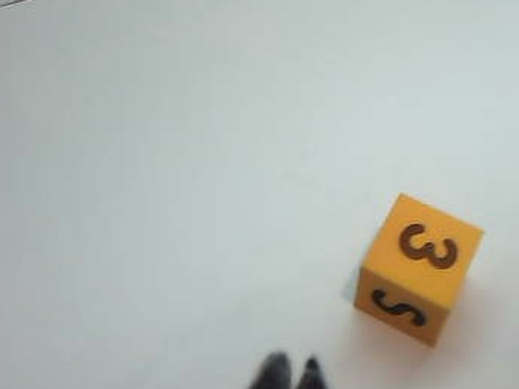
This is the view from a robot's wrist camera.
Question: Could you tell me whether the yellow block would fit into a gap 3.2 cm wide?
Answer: No

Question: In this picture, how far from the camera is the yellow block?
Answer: 36.1 cm

